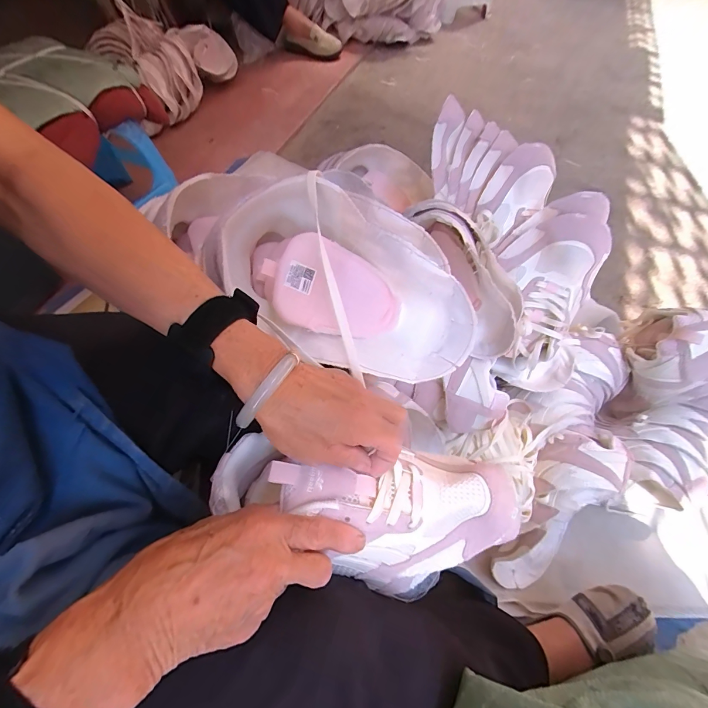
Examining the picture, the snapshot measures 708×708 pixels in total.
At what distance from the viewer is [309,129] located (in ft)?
3.913

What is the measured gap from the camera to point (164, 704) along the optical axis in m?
0.207

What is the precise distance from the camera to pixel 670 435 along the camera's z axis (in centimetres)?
54.1

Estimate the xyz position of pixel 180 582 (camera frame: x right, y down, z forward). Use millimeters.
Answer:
(-92, 121, 188)

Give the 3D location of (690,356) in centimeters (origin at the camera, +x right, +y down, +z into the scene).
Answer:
(48.6, 0.4, 51.0)

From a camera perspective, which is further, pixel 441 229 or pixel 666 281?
pixel 666 281

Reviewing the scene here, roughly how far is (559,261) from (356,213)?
31.1 cm

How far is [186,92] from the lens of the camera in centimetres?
116.3

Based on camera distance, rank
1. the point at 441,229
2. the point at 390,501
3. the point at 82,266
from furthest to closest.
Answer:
the point at 441,229 > the point at 390,501 > the point at 82,266

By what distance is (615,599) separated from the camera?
45.0cm

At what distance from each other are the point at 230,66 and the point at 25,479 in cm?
159.0

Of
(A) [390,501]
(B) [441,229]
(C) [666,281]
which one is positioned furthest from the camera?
(C) [666,281]

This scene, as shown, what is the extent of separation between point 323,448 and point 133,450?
0.178 meters

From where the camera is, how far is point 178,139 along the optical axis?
1.156 metres

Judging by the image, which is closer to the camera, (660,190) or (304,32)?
(660,190)

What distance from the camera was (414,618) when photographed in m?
0.307

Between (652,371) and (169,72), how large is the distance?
153.5 centimetres

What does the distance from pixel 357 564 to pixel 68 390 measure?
0.273m

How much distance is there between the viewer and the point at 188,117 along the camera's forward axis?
3.857ft

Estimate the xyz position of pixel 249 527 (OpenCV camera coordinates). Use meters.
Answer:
(-0.064, 0.106, 0.215)

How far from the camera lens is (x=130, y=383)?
335 mm

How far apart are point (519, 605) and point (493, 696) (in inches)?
13.50
